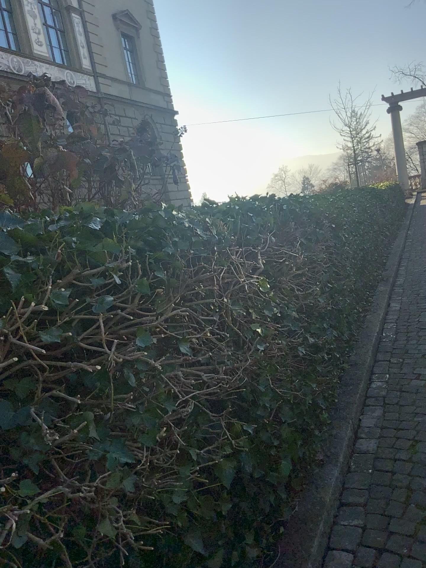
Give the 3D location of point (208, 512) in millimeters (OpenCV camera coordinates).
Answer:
(-10, 721, 1447)

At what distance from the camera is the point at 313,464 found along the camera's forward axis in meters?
2.39

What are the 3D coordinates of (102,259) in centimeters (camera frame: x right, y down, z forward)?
(-33, -6, 143)

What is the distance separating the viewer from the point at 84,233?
4.73 ft

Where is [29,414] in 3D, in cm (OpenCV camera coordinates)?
(-41, 31, 105)

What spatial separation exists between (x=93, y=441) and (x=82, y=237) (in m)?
0.59

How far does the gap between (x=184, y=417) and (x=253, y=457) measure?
1.21 feet

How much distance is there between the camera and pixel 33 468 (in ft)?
3.29

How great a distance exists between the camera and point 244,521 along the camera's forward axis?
1670mm

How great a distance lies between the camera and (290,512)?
82.8 inches

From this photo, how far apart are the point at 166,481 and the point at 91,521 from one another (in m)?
0.25

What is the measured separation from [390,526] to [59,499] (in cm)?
165

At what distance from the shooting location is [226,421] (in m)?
1.70

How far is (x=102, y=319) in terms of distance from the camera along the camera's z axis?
1392 millimetres

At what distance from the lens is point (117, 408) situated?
1258mm

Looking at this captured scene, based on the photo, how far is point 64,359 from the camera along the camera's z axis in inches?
50.3
